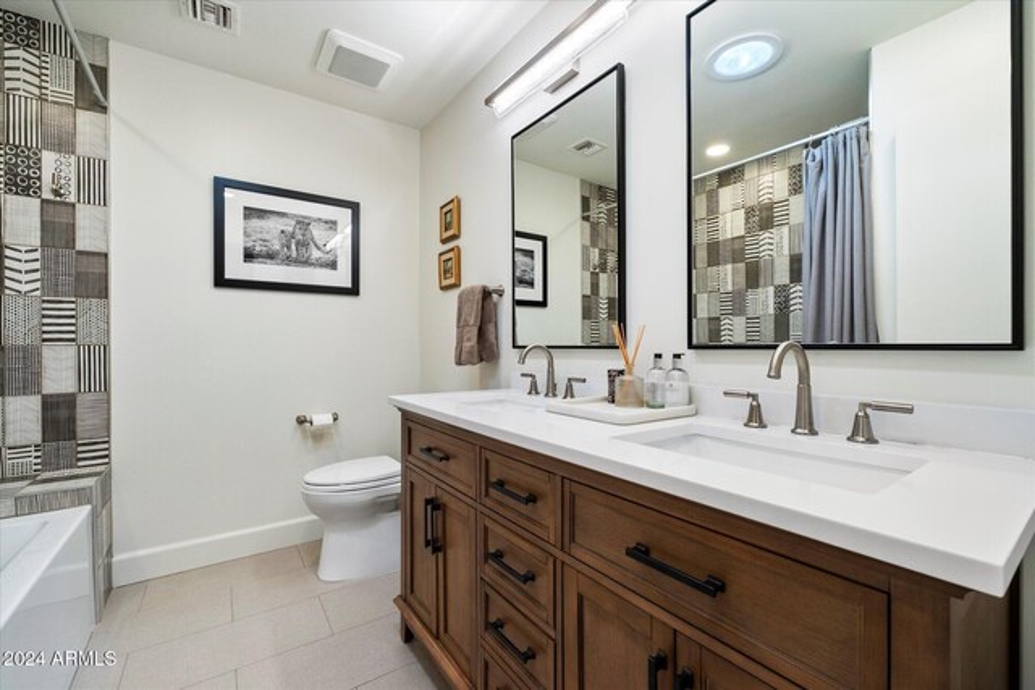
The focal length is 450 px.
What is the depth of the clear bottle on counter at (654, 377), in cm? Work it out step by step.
Edges: (655, 353), (654, 408)
Physical span ≈ 15.7 cm
Span in pixels = sqrt((655 - 654)^2 + (408 - 353)^2) = 55 px
Depth = focal length * physical span / span in pixels = 450 * 15.7 / 55 = 128.5 cm
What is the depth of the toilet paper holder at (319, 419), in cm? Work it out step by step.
Edges: (295, 422), (338, 419)
Physical span ≈ 23.8 cm
Span in pixels = sqrt((338 - 295)^2 + (422 - 419)^2) = 43 px
Depth = focal length * physical span / span in pixels = 450 * 23.8 / 43 = 249.1 cm
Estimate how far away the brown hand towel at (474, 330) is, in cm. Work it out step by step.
Edges: (476, 285), (476, 365)
Physical span ≈ 37.6 cm
Span in pixels = 365 - 285 = 80 px
Depth = focal length * physical span / span in pixels = 450 * 37.6 / 80 = 211.5 cm
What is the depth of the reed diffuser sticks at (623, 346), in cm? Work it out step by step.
Edges: (615, 323), (632, 374)
Physical span ≈ 17.0 cm
Span in pixels = sqrt((632 - 615)^2 + (374 - 323)^2) = 54 px
Depth = focal length * physical span / span in pixels = 450 * 17.0 / 54 = 141.7 cm
